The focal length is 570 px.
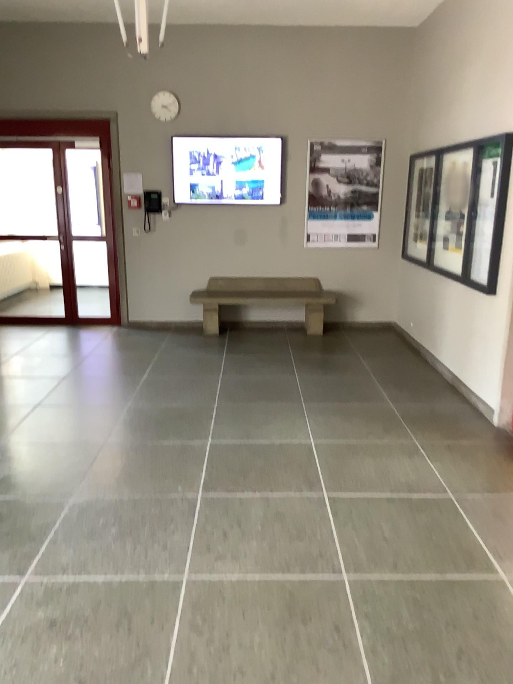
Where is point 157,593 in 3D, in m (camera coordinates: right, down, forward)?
(-0.40, 1.06, 2.33)

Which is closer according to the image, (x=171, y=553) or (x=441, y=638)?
(x=441, y=638)

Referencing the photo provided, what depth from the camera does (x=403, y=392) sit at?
4.62 meters

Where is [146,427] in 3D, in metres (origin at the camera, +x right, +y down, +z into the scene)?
(-0.75, 0.65, 3.93)

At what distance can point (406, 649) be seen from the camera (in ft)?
6.73

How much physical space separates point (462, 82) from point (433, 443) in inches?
116

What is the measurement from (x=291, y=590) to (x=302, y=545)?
1.05ft

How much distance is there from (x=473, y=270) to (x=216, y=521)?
2.97 metres

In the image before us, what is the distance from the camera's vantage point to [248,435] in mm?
3826

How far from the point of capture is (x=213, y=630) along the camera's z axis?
213cm

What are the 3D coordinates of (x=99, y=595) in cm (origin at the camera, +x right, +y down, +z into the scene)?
(-64, 107, 232)

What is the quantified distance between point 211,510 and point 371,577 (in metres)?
0.89

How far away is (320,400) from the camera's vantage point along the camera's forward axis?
4.45m

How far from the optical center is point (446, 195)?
496 cm

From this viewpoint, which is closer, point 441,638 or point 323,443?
point 441,638

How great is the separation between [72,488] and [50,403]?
1392mm

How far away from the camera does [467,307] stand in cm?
466

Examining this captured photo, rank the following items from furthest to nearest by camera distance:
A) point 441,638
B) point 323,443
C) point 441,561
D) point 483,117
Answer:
point 483,117
point 323,443
point 441,561
point 441,638

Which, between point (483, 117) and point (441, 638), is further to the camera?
point (483, 117)

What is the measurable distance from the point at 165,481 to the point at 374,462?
49.5 inches

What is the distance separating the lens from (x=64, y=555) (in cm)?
257

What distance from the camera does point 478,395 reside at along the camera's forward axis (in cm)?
439

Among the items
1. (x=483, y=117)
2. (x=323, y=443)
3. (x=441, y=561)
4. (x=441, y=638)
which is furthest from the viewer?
(x=483, y=117)
